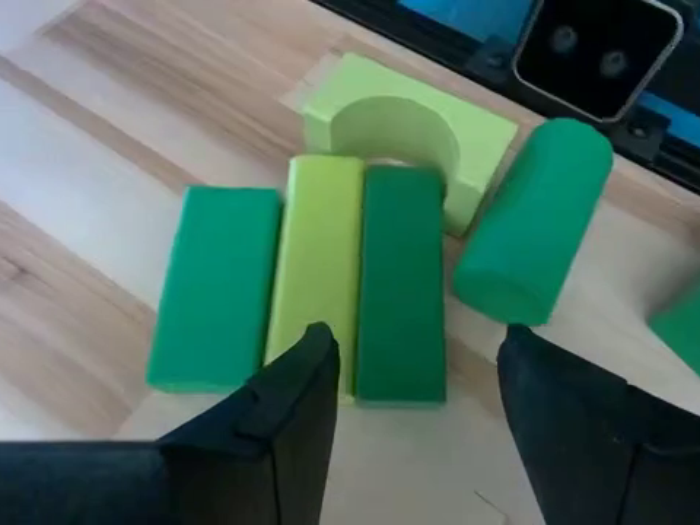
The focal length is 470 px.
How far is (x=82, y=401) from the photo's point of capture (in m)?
0.133

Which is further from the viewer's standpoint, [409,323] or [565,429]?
[409,323]

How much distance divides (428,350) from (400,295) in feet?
0.057

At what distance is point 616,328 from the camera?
14.3cm

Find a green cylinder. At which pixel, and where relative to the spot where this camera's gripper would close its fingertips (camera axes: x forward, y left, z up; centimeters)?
[533,219], offset (2.1, -3.6, 3.2)

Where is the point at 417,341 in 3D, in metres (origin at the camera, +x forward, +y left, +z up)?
(0.128, -0.019, -0.022)

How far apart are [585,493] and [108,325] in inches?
5.16

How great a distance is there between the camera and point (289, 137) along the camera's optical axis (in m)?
0.174

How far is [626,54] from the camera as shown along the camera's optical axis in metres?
0.144

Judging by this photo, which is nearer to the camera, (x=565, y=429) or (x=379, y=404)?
(x=565, y=429)

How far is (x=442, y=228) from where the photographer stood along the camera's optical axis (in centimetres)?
15.4

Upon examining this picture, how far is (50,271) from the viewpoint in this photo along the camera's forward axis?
0.150m

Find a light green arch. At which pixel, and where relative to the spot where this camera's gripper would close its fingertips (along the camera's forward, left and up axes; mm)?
[406, 124], offset (41, -2, 64)

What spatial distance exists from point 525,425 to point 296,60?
0.530 feet

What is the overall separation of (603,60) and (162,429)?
174 millimetres

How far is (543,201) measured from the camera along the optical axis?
132mm

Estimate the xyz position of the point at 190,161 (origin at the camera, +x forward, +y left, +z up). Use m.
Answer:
(0.169, 0.056, 0.036)

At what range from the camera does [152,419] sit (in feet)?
0.430

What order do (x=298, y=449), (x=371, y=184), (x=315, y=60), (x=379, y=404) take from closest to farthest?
(x=298, y=449)
(x=379, y=404)
(x=371, y=184)
(x=315, y=60)
